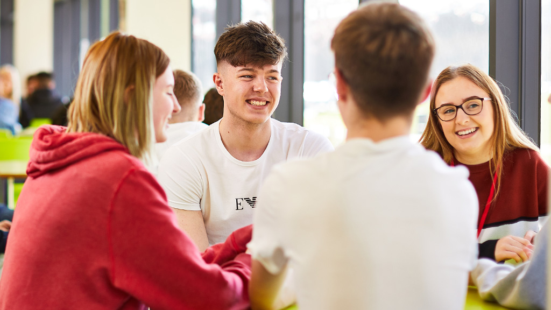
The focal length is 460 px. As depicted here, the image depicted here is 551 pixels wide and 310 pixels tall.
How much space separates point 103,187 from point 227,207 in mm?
787

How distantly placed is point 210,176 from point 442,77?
0.96 m

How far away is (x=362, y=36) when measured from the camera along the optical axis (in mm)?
787

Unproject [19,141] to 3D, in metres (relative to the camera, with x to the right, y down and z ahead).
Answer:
(-2.33, -0.12, 4.19)

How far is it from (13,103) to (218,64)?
6116 millimetres

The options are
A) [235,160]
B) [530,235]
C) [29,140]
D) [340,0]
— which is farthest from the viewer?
[29,140]

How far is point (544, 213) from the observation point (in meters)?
1.63

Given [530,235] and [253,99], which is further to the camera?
[253,99]

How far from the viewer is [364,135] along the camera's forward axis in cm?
83

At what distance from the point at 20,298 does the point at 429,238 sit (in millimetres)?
846

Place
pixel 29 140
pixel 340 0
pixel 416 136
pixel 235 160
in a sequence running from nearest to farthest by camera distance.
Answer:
pixel 235 160
pixel 416 136
pixel 340 0
pixel 29 140

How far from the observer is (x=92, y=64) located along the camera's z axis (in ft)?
3.49

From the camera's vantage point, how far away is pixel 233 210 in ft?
5.57

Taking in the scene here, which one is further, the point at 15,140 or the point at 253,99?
the point at 15,140

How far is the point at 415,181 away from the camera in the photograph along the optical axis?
2.53 feet

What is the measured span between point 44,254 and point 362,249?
0.66 meters

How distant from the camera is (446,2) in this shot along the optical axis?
272 centimetres

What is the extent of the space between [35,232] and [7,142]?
370 centimetres

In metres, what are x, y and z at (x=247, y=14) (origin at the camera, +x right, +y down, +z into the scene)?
(-0.26, -1.31, 4.32)

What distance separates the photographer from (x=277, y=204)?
80 centimetres

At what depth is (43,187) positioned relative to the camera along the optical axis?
1017 millimetres

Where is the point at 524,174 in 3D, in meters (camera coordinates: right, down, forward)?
(0.90, 0.07, 1.66)

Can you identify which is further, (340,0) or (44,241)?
(340,0)
